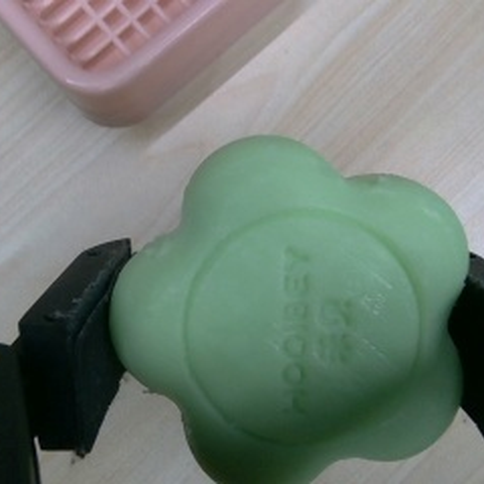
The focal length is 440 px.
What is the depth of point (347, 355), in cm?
7.1
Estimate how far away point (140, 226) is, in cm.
17.9
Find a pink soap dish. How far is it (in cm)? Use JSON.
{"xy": [122, 49], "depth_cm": 16.3}
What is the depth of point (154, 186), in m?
0.179
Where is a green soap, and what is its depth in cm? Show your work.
Pixel: (281, 305)
Endpoints: (111, 309), (450, 309)
Size in the image = 450 − 111 = 339 px
Physical size ≈ 5.9 cm
Distance from the camera = focal length × physical size ÷ size in the image = 440 × 5.9 ÷ 339 = 7.7 cm
